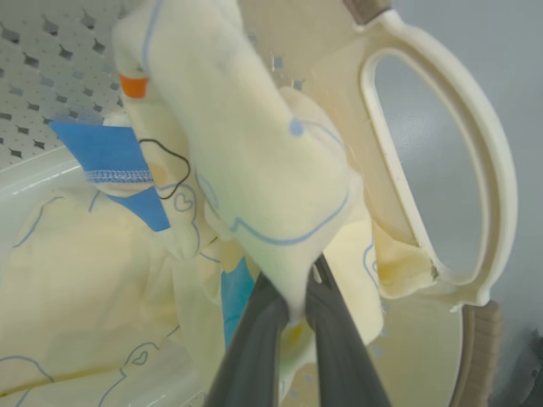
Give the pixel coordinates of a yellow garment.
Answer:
[247, 142]

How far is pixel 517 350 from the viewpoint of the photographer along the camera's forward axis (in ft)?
1.13

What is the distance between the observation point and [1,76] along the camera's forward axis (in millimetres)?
144

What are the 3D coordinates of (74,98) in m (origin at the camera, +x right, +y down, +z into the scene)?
(-0.114, -0.061, 0.164)

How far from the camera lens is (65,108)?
16.2 centimetres

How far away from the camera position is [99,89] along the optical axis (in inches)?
6.73

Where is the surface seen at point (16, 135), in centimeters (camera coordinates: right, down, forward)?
(-13.5, -3.6, 15.0)

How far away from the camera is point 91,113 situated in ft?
0.56

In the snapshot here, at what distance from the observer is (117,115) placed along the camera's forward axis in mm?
181

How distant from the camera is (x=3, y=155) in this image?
0.15 metres

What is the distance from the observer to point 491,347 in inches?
4.27
